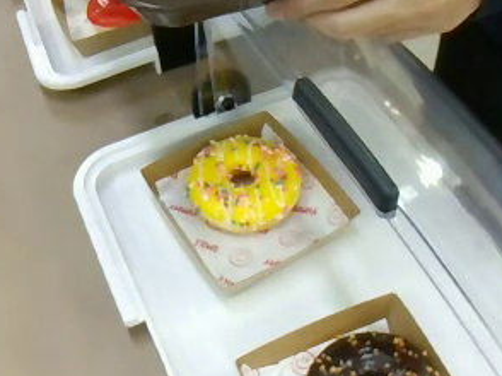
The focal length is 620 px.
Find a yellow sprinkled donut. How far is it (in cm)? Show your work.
Location: (245, 178)
Opposite edges: (188, 183), (301, 183)
Apparent span = 301 - 188 = 113 px
Actual span ≈ 9.3 cm
Depth = focal length · actual span / apparent span = 620 · 9.3 / 113 = 51.0 cm
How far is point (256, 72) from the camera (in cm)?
62.1
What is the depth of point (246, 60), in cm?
63.0
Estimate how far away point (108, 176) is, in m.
0.535
